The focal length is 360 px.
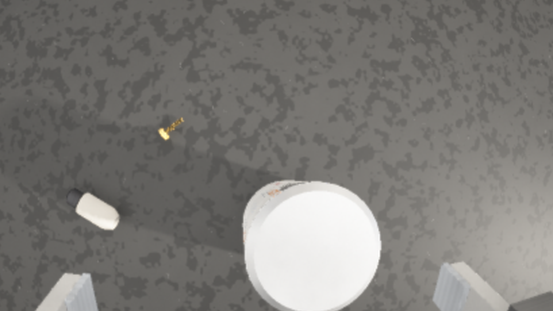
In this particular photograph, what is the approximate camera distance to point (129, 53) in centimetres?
28.0

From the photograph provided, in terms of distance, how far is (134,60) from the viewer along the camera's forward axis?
28.0 cm

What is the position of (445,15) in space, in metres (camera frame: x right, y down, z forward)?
(0.168, -0.133, 0.312)

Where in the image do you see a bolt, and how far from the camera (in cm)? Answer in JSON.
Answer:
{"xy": [171, 127], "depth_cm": 27.4}

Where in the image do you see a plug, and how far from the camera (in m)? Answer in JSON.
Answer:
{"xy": [92, 208], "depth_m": 0.252}

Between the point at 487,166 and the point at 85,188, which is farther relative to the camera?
the point at 487,166

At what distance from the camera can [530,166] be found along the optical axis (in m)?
0.31

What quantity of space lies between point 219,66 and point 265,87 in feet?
0.14

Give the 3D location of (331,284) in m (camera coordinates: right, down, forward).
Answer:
(0.027, 0.061, 0.163)

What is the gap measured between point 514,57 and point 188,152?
1.109ft

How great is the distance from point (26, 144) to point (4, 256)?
0.354ft

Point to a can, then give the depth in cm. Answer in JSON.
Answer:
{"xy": [310, 246], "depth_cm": 16.3}

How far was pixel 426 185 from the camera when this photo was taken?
11.75 inches

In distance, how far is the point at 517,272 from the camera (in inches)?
11.98

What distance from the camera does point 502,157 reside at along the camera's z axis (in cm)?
30.9

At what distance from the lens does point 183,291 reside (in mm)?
273

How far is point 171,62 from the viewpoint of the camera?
283 millimetres

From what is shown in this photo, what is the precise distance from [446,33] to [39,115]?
382mm
